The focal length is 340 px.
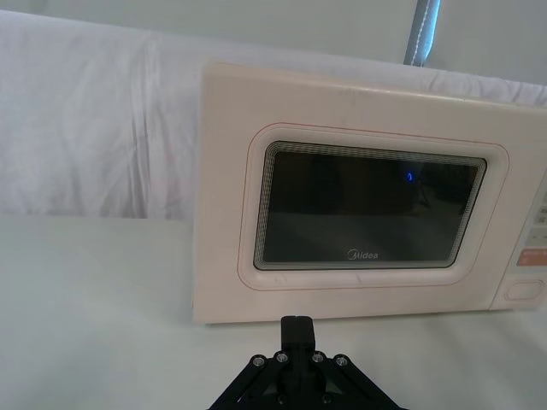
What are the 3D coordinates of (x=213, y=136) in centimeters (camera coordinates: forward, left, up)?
(26.0, 4.8, 5.3)

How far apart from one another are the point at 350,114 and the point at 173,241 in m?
0.349

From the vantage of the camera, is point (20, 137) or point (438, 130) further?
point (20, 137)

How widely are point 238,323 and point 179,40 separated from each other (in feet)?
1.543

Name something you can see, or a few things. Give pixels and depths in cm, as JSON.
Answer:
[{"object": "button", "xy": [523, 291], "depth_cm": 41.2}]

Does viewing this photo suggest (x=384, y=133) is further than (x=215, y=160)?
Yes

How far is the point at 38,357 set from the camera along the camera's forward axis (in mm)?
296

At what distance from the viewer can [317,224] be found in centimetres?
32.2

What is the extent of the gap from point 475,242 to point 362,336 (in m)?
0.162

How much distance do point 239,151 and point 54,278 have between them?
0.300 m

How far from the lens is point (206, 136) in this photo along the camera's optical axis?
0.849 ft

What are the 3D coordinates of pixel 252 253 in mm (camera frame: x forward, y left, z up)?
(311, 22, -44)

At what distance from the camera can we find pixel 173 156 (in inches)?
24.28

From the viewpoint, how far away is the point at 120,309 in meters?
0.364

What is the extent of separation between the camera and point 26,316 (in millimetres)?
340

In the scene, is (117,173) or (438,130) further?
(117,173)

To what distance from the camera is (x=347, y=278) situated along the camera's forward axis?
34.9 cm

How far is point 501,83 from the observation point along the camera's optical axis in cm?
69.8
